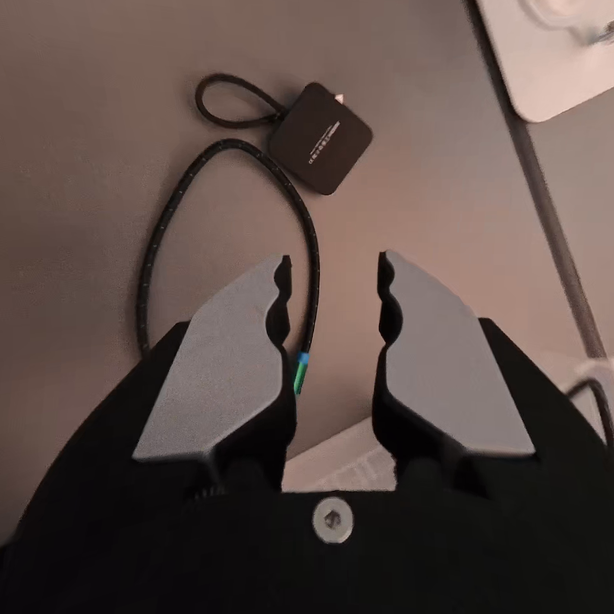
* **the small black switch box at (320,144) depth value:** 9.8 inches.
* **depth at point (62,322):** 10.0 inches.
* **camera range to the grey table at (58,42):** 8.9 inches.
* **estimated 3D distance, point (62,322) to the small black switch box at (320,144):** 8.6 inches.
